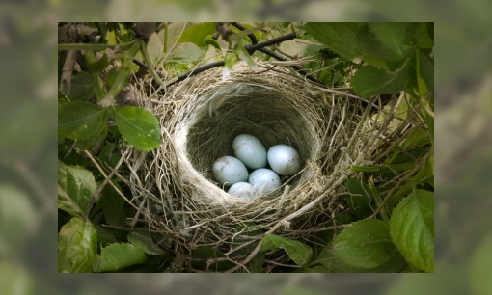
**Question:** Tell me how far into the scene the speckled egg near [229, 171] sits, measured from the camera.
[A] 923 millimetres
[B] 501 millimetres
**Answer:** B

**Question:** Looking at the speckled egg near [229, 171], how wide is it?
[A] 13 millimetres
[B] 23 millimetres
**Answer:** B

